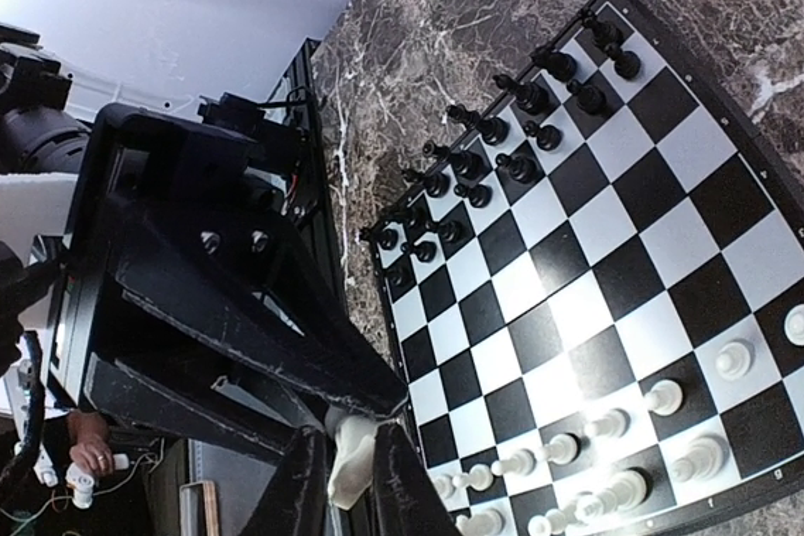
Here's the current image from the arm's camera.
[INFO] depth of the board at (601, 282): 22.0 cm
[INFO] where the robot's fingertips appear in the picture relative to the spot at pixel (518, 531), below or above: above
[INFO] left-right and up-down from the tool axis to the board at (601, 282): 12.7 cm right and 4.5 cm down
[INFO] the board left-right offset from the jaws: 12.7 cm right
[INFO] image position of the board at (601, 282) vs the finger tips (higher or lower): higher
